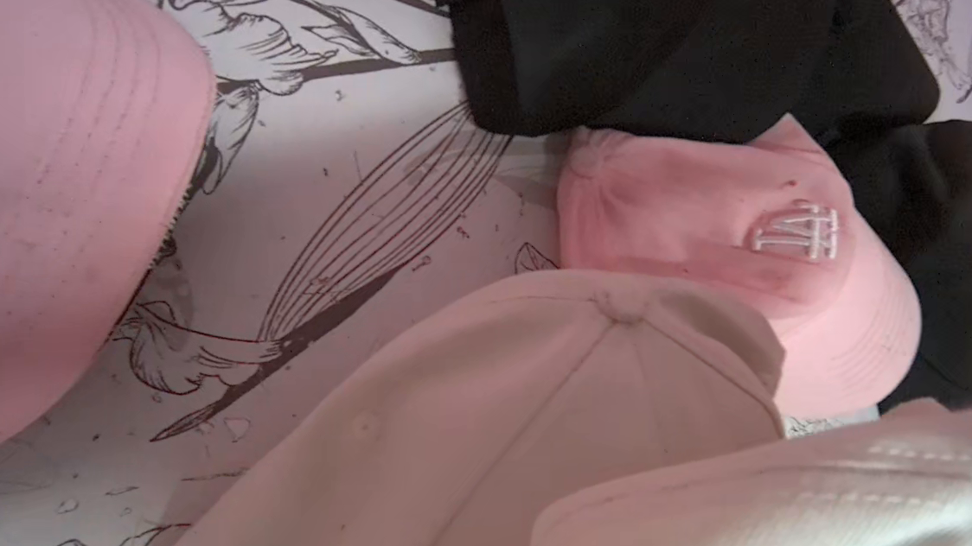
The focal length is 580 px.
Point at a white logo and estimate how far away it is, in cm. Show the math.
Pixel: (801, 228)
Opposite edges: (761, 222), (837, 236)
Span in pixels = √((837 - 761)² + (236 - 222)²) = 77 px
Actual span ≈ 3.7 cm
Distance = focal length × actual span / span in pixels = 580 × 3.7 / 77 = 27.9 cm
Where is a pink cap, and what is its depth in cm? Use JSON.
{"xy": [737, 218], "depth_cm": 29.1}
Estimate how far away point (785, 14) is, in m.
0.30
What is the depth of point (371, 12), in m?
0.24
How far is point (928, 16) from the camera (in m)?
0.49
